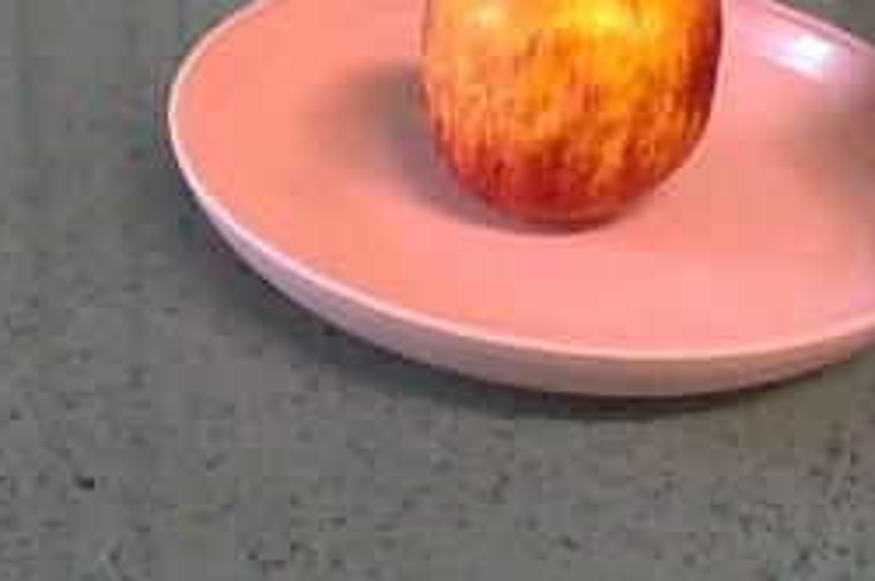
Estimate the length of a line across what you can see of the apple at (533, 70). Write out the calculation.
Real size ≈ 6.6 cm
Edge pixels: (421, 70), (715, 70)
Size in pixels = 715 - 421 = 294 px
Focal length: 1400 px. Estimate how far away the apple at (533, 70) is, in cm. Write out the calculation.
Depth = focal length · real size / size in pixels = 1400 · 6.6 / 294 = 31.4 cm
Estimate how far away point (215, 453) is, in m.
0.271
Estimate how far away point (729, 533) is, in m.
0.255
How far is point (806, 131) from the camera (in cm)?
36.9
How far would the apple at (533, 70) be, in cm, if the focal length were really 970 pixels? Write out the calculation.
Depth = focal length · real size / size in pixels = 970 · 6.6 / 294 = 21.8 cm
